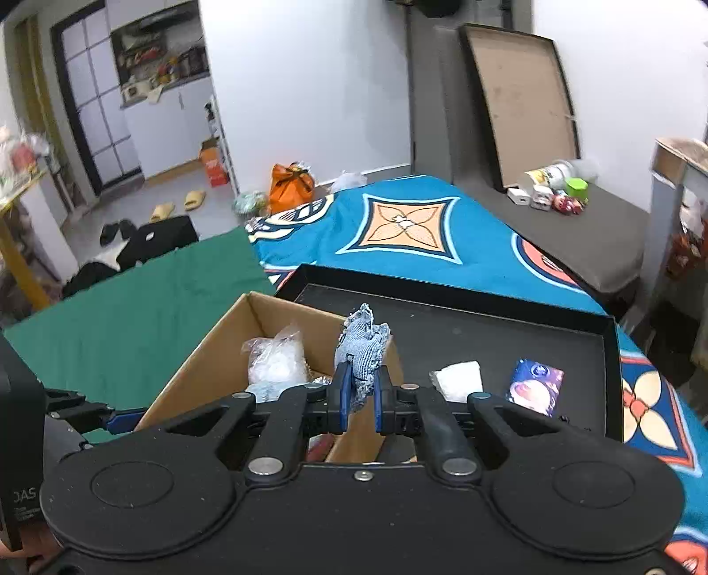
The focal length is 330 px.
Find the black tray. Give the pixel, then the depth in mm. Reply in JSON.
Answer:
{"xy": [531, 327], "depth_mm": 354}

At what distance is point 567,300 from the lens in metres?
0.374

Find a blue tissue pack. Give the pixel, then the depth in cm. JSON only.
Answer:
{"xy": [536, 385], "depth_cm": 27.8}

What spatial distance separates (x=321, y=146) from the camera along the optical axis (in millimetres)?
1458

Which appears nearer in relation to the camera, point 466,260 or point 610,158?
point 466,260

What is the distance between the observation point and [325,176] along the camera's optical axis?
1.559m

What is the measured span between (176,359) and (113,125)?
10.202 ft

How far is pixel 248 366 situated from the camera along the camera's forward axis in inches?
11.91

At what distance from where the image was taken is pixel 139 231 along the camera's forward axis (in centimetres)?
114.4

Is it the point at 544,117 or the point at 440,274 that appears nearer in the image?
the point at 440,274

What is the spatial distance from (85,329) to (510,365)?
2.213ft

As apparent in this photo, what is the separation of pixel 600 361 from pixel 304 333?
0.329 m

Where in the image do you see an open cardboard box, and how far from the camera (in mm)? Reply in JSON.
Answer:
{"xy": [199, 367], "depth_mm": 258}

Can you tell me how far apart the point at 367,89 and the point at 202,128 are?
153.2 centimetres

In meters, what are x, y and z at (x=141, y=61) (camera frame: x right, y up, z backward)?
(-1.892, 1.953, -1.787)

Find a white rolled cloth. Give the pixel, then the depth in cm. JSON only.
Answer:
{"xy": [458, 376], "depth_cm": 29.5}

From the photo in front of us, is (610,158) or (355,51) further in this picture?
(355,51)

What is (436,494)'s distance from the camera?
4.9 centimetres

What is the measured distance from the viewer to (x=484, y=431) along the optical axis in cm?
7.4

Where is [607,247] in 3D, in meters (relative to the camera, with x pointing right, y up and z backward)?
(0.463, 0.083, -0.501)

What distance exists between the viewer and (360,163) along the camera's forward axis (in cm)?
159.6

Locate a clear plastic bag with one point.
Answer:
(277, 361)
